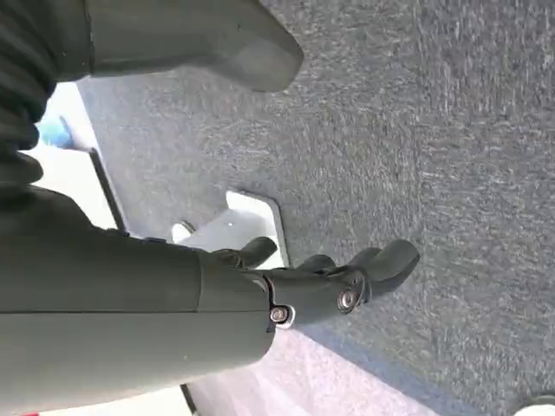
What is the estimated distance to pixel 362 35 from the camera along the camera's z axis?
62.9 cm

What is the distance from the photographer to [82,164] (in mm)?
2291

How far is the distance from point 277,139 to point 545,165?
1.918ft

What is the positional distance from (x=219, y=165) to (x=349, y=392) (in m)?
0.833

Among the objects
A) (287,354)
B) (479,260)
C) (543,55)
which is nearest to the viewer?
(543,55)

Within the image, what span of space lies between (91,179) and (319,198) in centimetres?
181.3

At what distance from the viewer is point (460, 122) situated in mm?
564

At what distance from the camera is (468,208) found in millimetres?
614

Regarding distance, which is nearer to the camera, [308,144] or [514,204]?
[514,204]

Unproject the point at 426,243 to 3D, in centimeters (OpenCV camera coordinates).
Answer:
(29.4, 7.1, 71.5)

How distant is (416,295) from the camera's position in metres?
0.793

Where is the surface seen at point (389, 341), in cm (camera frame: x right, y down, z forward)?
(28.8, 34.3, 93.2)

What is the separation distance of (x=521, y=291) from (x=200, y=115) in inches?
37.68

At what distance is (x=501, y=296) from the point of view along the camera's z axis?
63.7 cm

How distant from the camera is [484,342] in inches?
27.96

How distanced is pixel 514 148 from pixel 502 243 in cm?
16.6

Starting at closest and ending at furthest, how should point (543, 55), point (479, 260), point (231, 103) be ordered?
point (543, 55)
point (479, 260)
point (231, 103)

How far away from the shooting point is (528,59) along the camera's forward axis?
0.460 m

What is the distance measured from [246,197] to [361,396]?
2.349 ft

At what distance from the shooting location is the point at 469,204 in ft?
2.004

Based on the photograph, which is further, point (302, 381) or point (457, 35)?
point (302, 381)

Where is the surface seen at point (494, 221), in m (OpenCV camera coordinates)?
(0.359, 0.022, 0.588)
